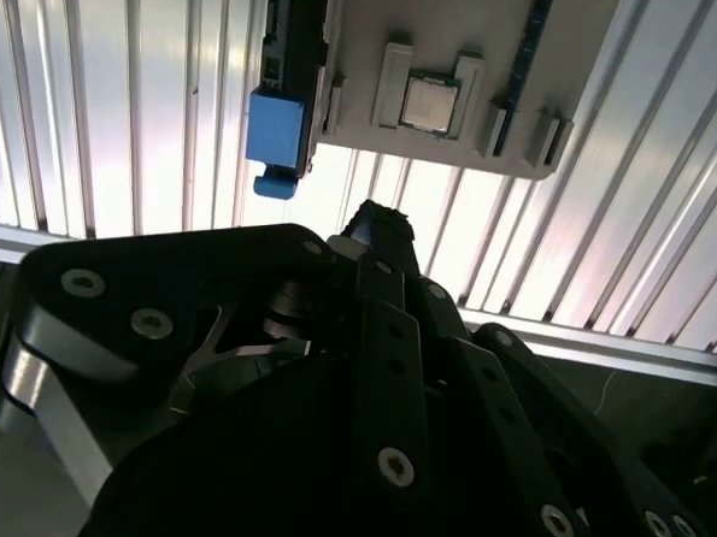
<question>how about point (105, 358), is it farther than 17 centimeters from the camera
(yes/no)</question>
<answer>no</answer>
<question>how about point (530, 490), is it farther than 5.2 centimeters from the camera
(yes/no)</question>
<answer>yes</answer>
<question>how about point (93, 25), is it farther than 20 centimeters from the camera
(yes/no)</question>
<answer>yes</answer>
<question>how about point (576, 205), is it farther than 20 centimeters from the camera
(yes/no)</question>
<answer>yes</answer>
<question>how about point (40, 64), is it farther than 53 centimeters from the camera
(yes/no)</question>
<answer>no</answer>
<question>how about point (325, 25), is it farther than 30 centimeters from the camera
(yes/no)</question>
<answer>no</answer>
